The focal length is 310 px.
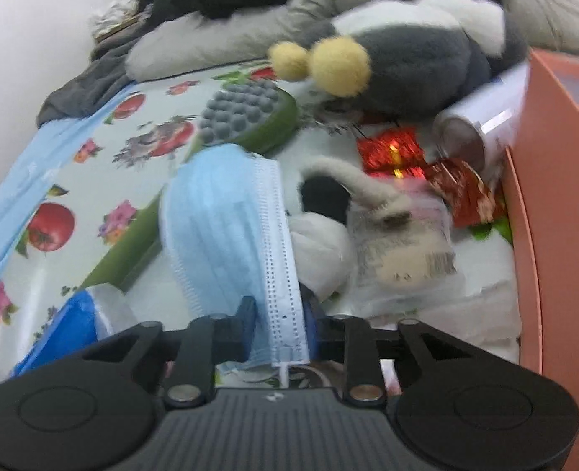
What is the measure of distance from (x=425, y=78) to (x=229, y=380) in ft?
0.870

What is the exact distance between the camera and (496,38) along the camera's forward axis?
0.227 metres

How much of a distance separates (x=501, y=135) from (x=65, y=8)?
1.911 meters

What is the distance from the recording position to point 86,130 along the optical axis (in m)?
0.472

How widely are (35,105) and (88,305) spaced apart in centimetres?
150.5

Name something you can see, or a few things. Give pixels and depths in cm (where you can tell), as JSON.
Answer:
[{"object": "mask", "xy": [221, 230], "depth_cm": 16.2}, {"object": "tipped white can", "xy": [476, 124], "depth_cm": 19.5}, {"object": "clear packet", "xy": [389, 230]}]

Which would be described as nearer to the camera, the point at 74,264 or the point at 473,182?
the point at 473,182

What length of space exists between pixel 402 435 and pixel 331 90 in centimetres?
23.9

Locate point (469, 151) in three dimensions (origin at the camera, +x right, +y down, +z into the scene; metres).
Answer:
(0.143, -0.065, 0.210)

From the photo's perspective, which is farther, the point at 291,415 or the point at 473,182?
the point at 473,182

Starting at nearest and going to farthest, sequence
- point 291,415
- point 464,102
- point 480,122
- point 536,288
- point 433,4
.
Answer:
point 291,415 < point 536,288 < point 480,122 < point 464,102 < point 433,4

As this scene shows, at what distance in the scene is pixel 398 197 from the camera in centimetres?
20.0

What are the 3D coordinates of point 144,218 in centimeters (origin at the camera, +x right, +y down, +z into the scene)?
(-13.0, -1.5, 25.8)

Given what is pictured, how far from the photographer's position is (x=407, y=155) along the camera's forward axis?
0.781 feet

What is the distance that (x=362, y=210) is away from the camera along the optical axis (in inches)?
8.06

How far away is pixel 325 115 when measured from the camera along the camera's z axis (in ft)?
1.066

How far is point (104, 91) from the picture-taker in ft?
1.745

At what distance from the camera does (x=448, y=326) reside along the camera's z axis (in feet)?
0.565
